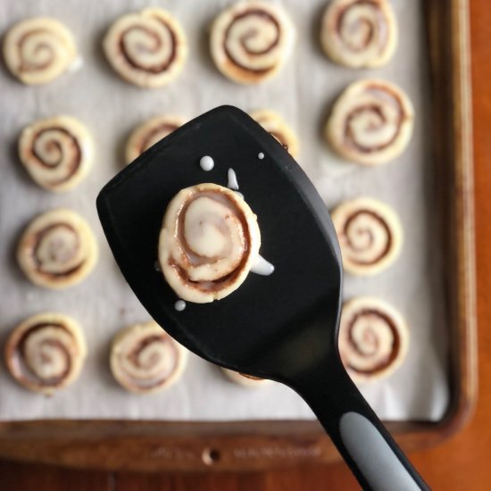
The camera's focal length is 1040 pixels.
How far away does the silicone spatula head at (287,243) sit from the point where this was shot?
~37.0 centimetres.
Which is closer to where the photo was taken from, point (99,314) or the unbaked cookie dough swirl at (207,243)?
The unbaked cookie dough swirl at (207,243).
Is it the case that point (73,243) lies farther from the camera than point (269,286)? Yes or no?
Yes.
